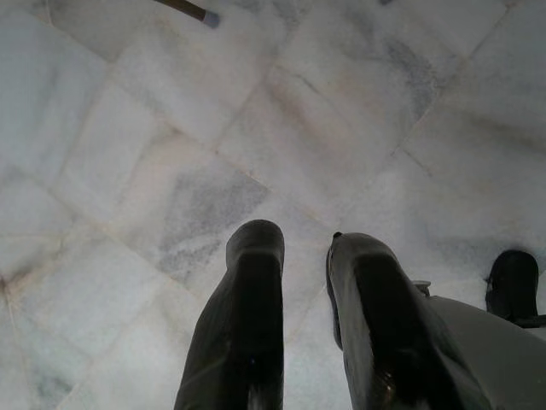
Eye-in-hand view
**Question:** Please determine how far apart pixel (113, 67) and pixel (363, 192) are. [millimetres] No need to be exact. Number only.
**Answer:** 553

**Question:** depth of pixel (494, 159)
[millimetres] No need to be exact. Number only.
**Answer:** 594

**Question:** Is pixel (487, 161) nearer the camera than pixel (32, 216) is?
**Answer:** yes

